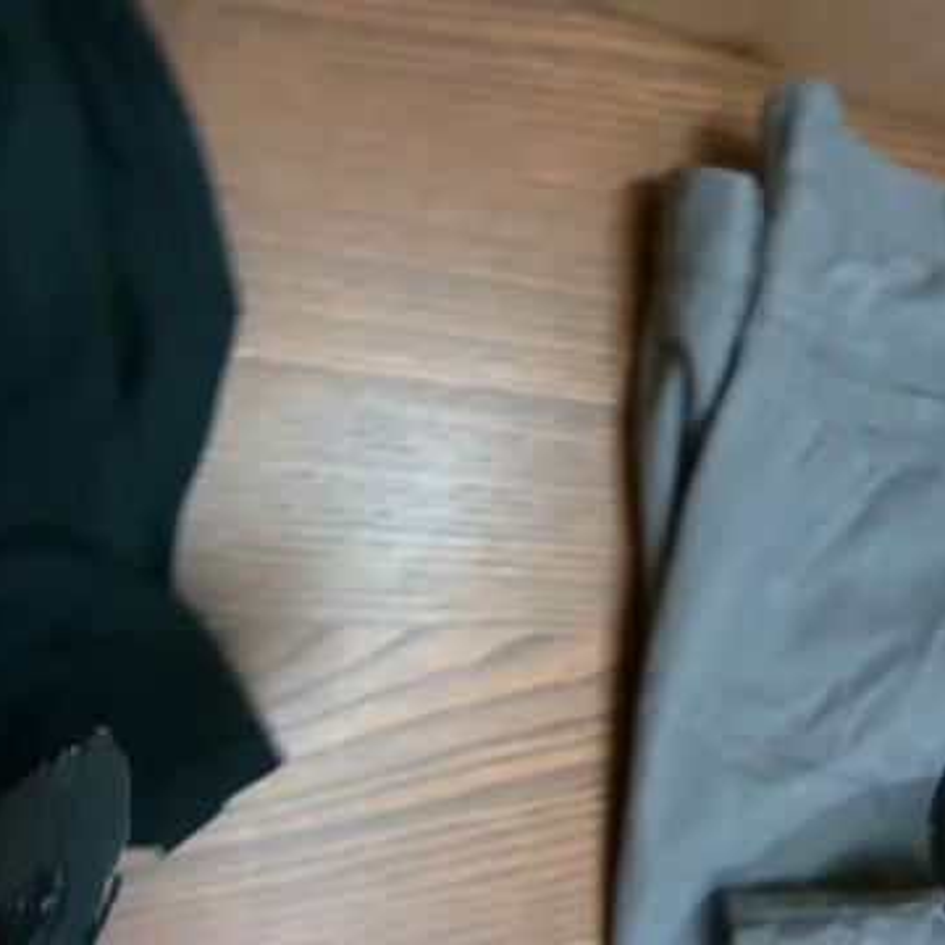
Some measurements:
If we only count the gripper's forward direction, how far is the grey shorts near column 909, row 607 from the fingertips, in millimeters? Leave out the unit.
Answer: 249
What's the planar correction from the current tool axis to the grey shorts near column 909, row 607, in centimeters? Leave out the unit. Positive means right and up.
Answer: (16.9, -15.1)
